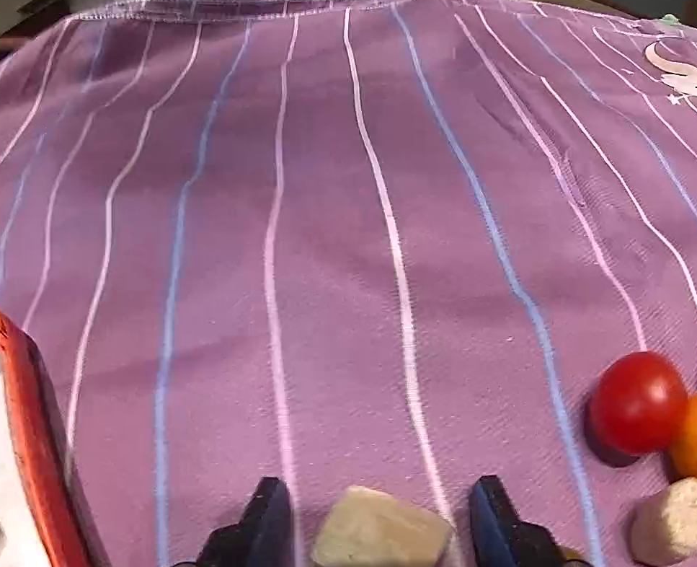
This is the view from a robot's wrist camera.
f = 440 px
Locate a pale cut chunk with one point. (379, 554)
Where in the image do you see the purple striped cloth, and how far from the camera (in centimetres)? (383, 190), 18.8 cm
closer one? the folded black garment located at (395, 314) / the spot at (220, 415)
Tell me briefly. No folded black garment in view, so I can't say.
